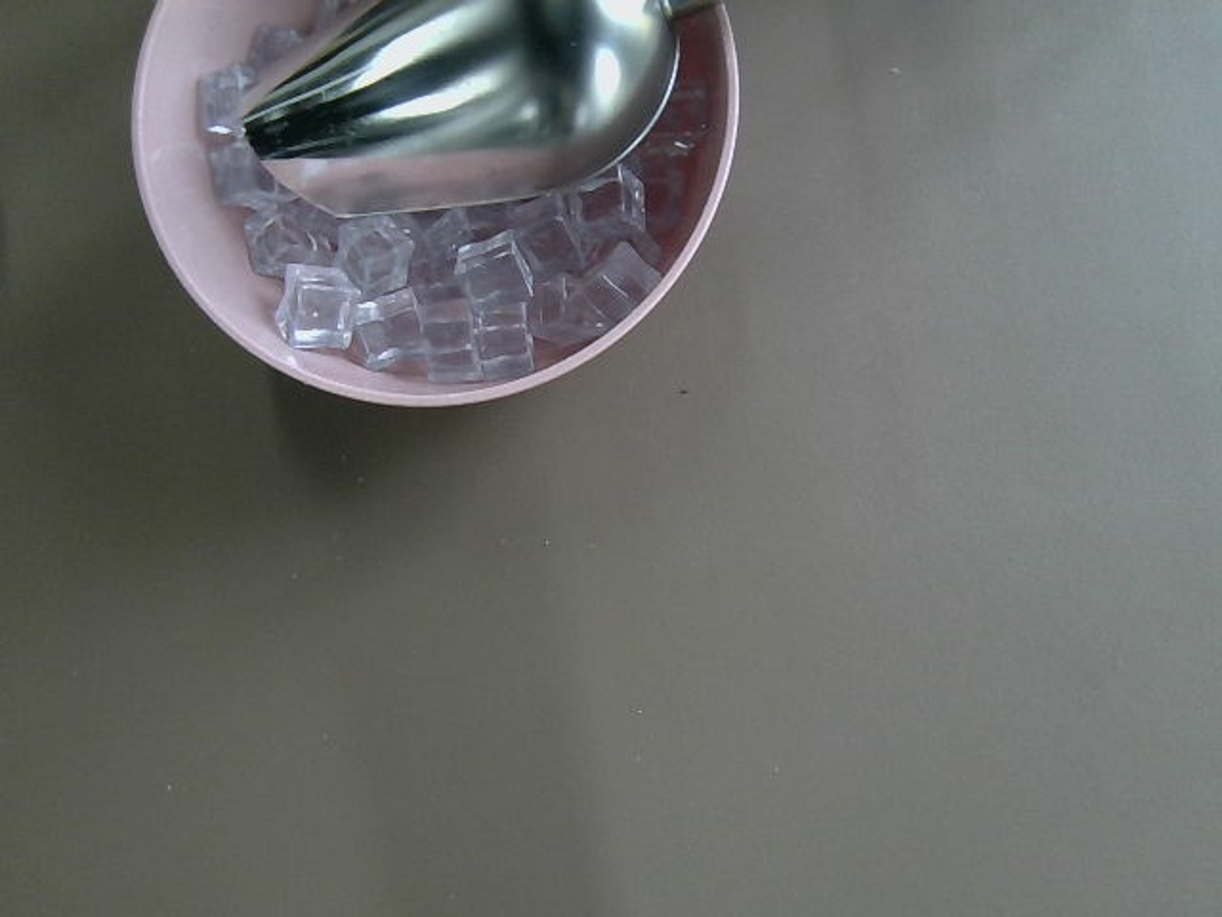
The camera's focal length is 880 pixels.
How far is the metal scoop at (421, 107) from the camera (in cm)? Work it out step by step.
Real size: about 13.9 cm
Endpoints: (247, 107), (661, 107)
Apparent size = 661 - 247 = 414 px
Distance = focal length * real size / apparent size = 880 * 13.9 / 414 = 29.5 cm
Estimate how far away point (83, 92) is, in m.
0.393
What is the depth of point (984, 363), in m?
0.360
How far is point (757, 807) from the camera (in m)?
0.353
